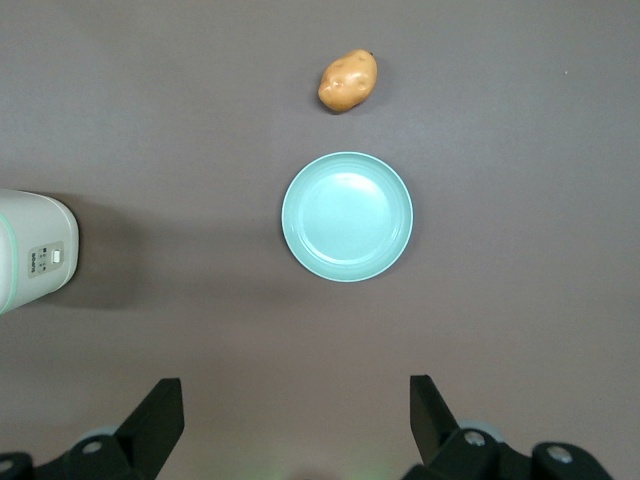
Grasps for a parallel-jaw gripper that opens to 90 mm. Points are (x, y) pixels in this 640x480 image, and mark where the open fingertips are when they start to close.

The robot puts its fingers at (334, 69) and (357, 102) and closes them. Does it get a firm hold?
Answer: No

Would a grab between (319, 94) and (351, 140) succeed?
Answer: No

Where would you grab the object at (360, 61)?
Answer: [[333, 57], [363, 110]]

